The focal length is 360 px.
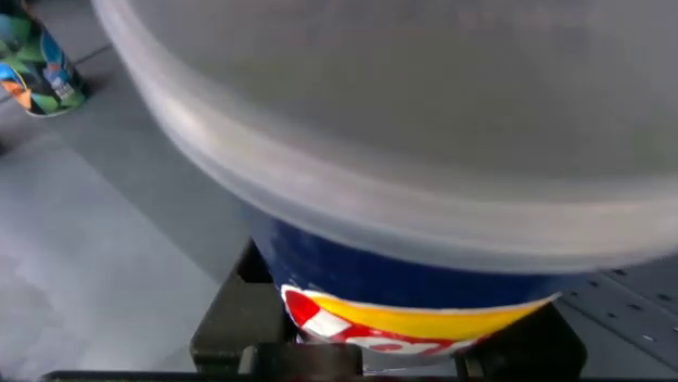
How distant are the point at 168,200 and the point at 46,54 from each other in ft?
0.61

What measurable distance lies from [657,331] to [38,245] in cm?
45.9

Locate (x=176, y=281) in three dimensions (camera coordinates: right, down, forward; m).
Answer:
(-0.126, 0.070, 0.274)

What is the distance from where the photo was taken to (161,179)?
0.33m

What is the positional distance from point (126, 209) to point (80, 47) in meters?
0.28

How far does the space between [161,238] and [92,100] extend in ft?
0.70

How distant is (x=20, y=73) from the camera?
327 mm

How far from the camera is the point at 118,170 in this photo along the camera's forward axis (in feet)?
1.11

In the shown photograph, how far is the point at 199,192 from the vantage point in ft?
1.06

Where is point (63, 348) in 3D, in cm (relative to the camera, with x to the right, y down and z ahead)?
(-19.1, 10.9, 24.4)

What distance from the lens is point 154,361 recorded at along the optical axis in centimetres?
24.0

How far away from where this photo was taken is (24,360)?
0.24 meters

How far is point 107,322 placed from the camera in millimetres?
255

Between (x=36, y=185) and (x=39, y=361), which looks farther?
(x=36, y=185)

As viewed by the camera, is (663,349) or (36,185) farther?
(36,185)

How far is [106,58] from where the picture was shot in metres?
0.44

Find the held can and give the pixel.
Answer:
(426, 157)
